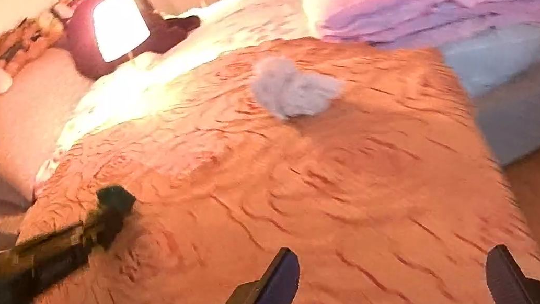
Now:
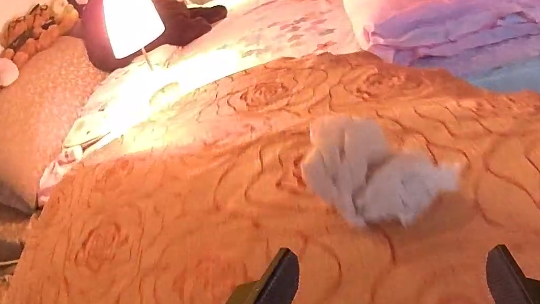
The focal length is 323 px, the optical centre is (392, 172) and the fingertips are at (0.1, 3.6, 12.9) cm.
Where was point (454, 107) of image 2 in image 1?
[359, 59]
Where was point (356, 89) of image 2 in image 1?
[297, 60]
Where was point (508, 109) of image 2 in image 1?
[395, 56]
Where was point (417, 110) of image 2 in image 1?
[334, 63]
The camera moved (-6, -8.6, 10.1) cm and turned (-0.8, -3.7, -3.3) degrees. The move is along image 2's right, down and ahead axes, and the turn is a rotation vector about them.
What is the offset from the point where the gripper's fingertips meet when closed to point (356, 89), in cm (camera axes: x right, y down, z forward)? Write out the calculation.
Match in image 1: (297, 60)
Lens distortion: too large to triangulate
Depth ≈ 32.7 cm
Right of the camera ≈ -3.8 cm
Down from the camera ≈ -8.6 cm
From the fingertips = (right, down, depth) - fingertips = (-3.8, -8.6, 32.7) - (0.1, 3.6, 12.9) = (-3.9, -12.2, 19.8) cm
Between the fingers? no
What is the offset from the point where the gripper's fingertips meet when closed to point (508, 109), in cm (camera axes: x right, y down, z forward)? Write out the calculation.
Match in image 1: (395, 56)
Lens distortion: too large to triangulate
Depth ≈ 24.9 cm
Right of the camera ≈ 9.5 cm
Down from the camera ≈ -5.2 cm
From the fingertips = (right, down, depth) - fingertips = (9.5, -5.2, 24.9) - (0.1, 3.6, 12.9) = (9.4, -8.8, 12.0) cm
Between the fingers? no
